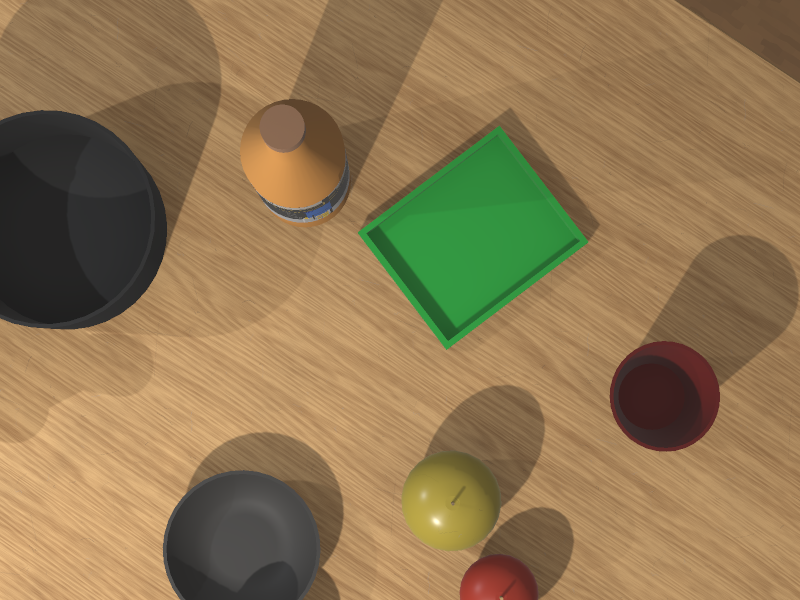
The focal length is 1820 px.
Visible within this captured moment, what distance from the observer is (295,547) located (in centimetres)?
148.4

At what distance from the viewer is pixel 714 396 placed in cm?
142.5

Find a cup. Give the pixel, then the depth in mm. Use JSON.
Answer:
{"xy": [664, 396], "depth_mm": 1496}

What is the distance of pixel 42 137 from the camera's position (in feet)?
4.941

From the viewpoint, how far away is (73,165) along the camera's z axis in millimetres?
1506

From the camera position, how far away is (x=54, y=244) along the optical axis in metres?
1.503

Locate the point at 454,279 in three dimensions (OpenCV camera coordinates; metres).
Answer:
(0.045, -0.017, 1.502)

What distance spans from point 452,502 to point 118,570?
290 mm

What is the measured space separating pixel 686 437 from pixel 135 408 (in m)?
0.449

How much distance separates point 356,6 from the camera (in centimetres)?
151.8

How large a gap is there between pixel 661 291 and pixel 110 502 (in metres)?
0.486

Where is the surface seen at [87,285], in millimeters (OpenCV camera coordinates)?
(-258, -12, 1501)

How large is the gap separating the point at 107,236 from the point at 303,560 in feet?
1.022

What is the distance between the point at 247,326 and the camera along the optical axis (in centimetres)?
150.3

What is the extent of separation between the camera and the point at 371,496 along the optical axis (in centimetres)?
149.5

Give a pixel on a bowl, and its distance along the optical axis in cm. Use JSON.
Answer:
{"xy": [241, 540], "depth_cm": 148.9}
